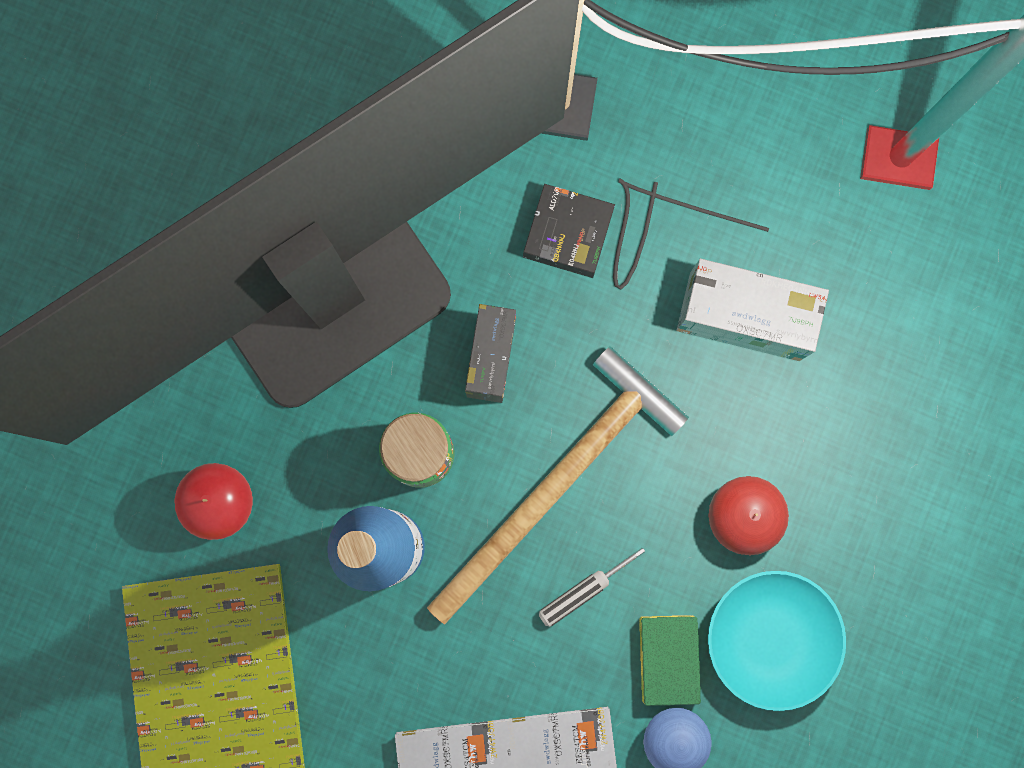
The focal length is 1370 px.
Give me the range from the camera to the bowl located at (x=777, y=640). roughly 1.40 m
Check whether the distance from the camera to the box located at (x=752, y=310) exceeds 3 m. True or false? false
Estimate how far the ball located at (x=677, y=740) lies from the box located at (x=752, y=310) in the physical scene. roughly 0.43 m
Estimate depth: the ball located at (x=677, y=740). roughly 1.33 m
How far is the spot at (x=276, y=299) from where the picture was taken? roughly 1.32 m
